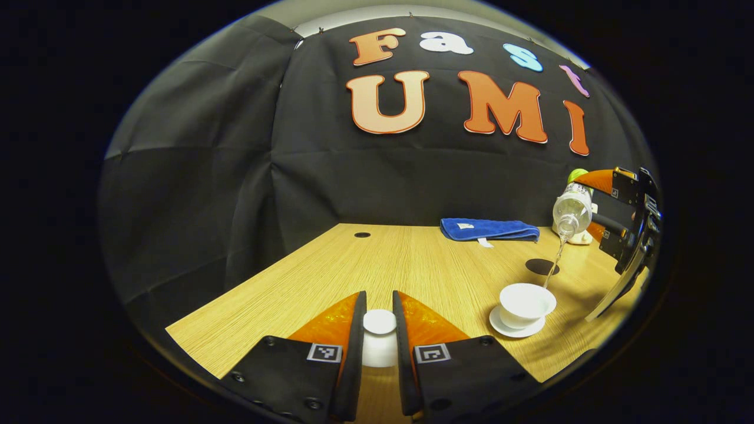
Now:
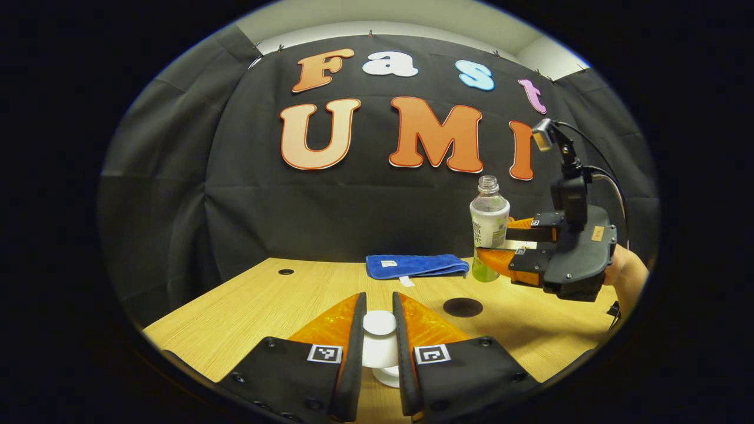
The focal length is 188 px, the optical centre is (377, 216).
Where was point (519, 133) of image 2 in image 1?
[572, 111]
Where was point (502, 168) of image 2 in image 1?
[563, 142]
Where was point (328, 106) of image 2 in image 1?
[397, 76]
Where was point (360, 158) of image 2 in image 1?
[435, 124]
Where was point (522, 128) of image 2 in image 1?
[574, 107]
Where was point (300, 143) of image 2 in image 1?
[373, 110]
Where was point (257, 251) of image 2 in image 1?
[327, 217]
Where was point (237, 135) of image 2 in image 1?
[302, 105]
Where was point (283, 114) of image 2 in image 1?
[349, 84]
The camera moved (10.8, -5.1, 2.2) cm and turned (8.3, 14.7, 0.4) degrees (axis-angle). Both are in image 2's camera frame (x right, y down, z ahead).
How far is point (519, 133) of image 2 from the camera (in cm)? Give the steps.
In image 1: (572, 111)
Lens distortion: too large to triangulate
Depth ≈ 57.8 cm
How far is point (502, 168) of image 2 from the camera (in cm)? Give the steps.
In image 1: (563, 142)
Lens distortion: too large to triangulate
Depth ≈ 61.3 cm
